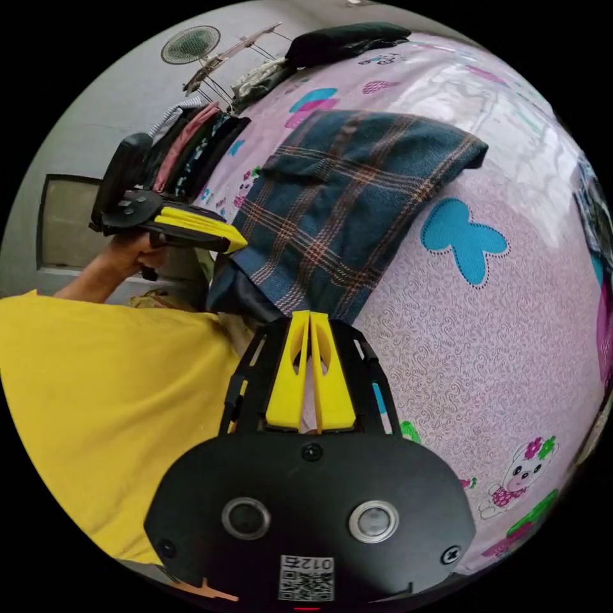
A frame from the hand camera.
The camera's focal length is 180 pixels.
> What's the camera depth reading for the vest near (345, 191)?
0.17 m.
> I want to know how far the surface at (267, 286) is from the camera.
0.21 m.
> depth of the surface at (353, 450)
0.04 m.
> Range to the surface at (295, 153)?
0.19 m.
> Kindly provide the distance between the surface at (430, 232) and the vest near (345, 191).
0.10 m.
> In this picture, how far from the camera is the surface at (179, 190)?
0.47 m.
> What's the range from the camera to the surface at (450, 360)?
0.14 m.
